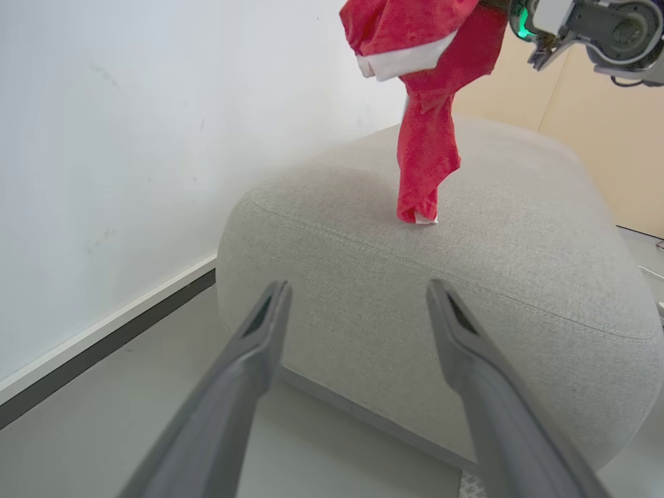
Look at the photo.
The z-distance from the camera to the point at (173, 117) is 56.7 centimetres.
Judging by eye, the point at (366, 277) is 37.2 centimetres from the camera.
The seat at (516, 290) appears at a camera distance of 33.1 centimetres.
